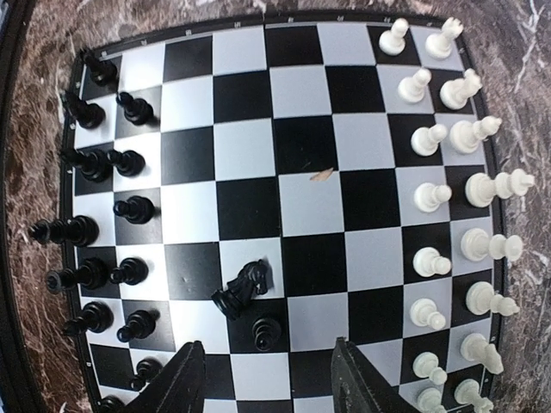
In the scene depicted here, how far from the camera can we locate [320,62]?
0.15 meters

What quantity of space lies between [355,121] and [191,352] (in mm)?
135

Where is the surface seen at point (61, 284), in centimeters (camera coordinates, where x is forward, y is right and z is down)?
(11.8, -10.2, 3.8)

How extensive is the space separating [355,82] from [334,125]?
0.100 feet

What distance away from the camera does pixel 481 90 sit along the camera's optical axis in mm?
147

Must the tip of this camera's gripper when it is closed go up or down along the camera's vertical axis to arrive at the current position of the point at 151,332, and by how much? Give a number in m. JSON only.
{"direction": "down", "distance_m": 0.019}

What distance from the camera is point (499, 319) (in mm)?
138

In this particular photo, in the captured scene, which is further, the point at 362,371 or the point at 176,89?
the point at 176,89

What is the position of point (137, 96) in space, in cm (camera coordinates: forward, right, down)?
(16.0, -8.0, -6.7)

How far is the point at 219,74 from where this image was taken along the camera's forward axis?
0.16 m

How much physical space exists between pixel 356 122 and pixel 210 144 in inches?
3.15

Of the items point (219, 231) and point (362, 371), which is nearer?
point (362, 371)

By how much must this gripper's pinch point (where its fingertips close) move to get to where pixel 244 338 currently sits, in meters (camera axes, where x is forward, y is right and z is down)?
(0.054, -0.013, 0.018)

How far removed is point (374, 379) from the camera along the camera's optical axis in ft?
0.22

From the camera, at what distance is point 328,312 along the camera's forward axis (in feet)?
0.48

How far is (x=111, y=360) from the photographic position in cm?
15.1

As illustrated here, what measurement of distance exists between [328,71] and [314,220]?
0.09 metres

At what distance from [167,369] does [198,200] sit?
9.5 centimetres

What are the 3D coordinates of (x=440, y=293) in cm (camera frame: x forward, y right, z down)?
(14.2, 9.7, 4.9)

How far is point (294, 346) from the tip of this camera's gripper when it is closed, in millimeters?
58

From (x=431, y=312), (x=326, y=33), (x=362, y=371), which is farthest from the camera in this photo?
(x=326, y=33)

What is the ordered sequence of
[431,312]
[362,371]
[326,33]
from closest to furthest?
[362,371], [431,312], [326,33]

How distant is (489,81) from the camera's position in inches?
6.45

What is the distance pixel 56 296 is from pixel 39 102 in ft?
0.52

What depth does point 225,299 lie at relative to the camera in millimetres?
134

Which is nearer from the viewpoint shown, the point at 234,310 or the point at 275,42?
the point at 234,310

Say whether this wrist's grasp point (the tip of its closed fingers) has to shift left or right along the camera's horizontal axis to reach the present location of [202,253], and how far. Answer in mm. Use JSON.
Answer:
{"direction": "left", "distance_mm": 34}
